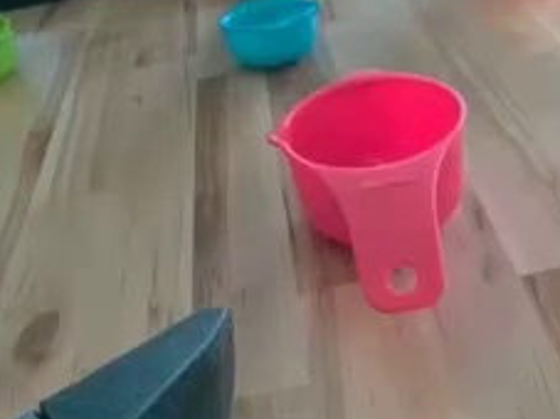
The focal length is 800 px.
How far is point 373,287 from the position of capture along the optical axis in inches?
11.79

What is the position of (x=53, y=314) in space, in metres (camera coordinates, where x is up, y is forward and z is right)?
(-0.045, 0.355, -0.096)

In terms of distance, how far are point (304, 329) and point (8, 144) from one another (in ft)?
0.877

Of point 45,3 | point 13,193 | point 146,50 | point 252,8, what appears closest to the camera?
point 13,193

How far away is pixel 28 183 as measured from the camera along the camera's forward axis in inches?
17.90

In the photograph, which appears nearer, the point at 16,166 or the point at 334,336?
the point at 334,336

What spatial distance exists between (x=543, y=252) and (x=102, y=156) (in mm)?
258

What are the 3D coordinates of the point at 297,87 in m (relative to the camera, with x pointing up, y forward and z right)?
(0.074, 0.487, 0.012)

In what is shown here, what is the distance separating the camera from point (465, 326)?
29.6 centimetres

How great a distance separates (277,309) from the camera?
12.87 inches

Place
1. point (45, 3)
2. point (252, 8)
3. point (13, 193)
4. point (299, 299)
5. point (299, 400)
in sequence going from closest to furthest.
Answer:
point (299, 400) → point (299, 299) → point (13, 193) → point (252, 8) → point (45, 3)

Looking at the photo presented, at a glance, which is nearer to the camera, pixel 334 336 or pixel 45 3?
pixel 334 336

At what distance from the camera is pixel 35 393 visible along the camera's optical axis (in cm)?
31.8

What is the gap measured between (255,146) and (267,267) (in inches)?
4.17

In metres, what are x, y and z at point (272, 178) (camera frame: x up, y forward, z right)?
(0.016, 0.409, -0.003)

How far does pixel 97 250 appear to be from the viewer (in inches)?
15.31

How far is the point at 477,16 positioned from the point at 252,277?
0.277 meters

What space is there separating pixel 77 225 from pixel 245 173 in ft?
0.284

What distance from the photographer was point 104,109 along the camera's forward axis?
1.685 ft

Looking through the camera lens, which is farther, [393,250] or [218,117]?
[218,117]

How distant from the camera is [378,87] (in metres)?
0.369

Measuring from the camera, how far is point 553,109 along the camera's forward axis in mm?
407

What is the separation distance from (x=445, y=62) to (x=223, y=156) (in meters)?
0.149
